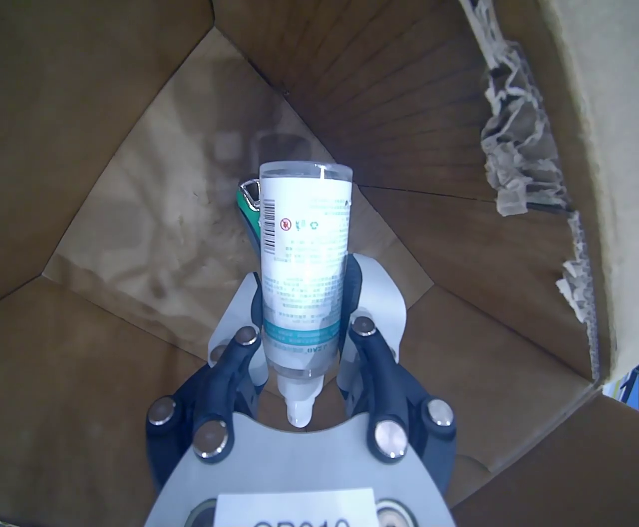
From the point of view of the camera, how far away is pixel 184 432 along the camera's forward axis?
2.73 inches

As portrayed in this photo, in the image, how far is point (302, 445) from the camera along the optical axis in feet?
0.208

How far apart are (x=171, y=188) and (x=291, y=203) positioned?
0.454ft

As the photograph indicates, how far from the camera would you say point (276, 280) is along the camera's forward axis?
10.8 cm

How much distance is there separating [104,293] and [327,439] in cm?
22.4

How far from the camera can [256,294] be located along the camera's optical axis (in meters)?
0.116

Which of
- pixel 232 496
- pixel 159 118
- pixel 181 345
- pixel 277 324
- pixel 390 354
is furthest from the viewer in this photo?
pixel 181 345

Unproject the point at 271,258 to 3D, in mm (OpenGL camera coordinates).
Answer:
(-16, 3, -107)

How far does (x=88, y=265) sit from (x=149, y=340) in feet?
0.262

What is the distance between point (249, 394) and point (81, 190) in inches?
7.77

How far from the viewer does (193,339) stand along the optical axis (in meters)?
0.233

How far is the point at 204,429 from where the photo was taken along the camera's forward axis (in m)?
0.063

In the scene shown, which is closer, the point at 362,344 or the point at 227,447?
the point at 227,447

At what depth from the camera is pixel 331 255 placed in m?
0.106

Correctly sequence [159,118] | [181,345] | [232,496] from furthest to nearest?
[181,345] > [159,118] > [232,496]

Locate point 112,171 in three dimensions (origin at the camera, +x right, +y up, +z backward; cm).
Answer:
(-14.6, 7.3, -17.4)

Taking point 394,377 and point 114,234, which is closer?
point 394,377

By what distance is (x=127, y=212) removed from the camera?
7.29 inches

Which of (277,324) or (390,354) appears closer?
(390,354)

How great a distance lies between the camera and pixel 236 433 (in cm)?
6.5

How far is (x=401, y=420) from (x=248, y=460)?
4.1 centimetres

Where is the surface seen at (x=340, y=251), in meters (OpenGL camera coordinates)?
(0.014, 0.007, -0.109)

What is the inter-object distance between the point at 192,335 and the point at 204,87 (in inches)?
8.22
